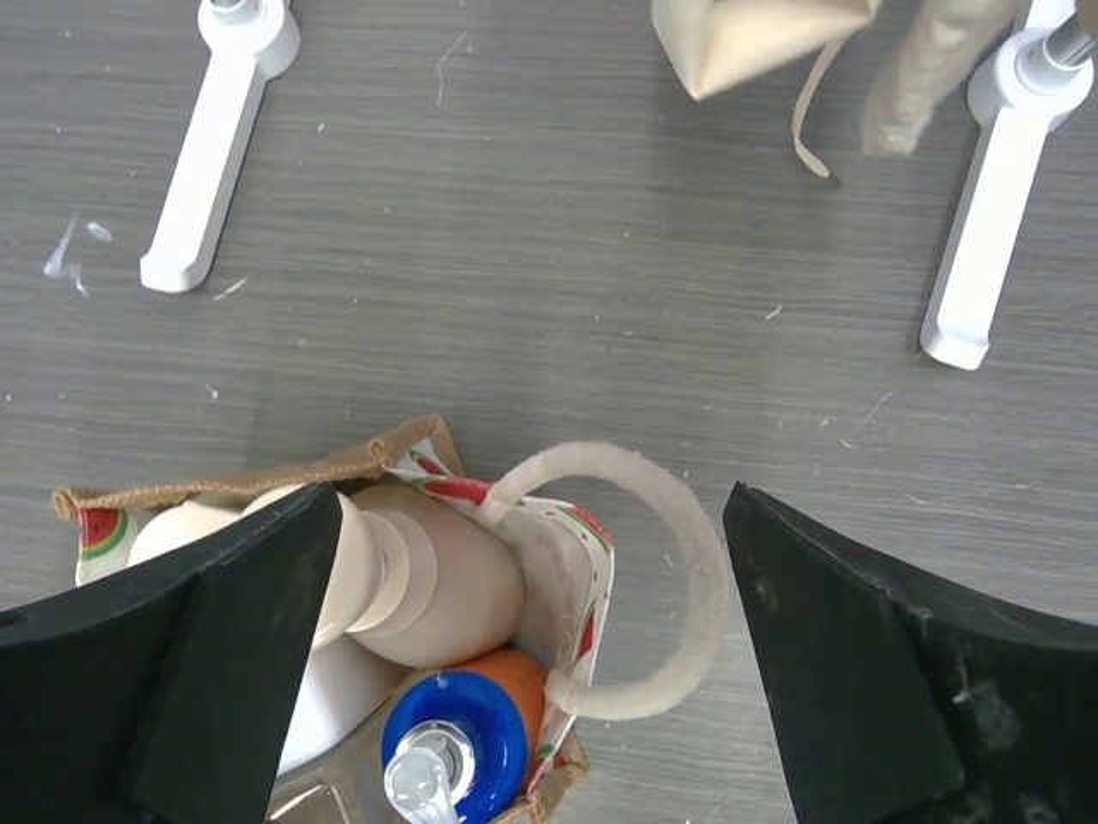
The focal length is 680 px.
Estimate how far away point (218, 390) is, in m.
0.421
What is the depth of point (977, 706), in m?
0.063
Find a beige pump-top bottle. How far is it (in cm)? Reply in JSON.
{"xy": [424, 587], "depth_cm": 24.2}
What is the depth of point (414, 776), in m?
0.210
